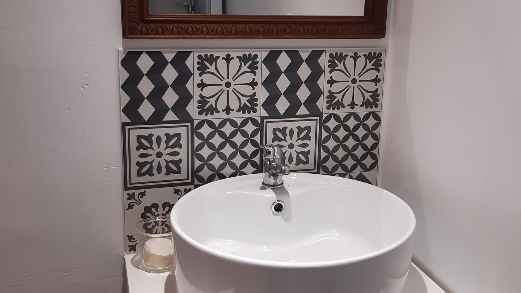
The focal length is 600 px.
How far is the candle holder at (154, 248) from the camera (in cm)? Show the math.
Edges: (154, 217), (154, 272)
Physical size ≈ 12.0 cm
Size in the image = 272 - 217 = 55 px
Distance = focal length × physical size / size in the image = 600 × 12.0 / 55 = 130.9 cm
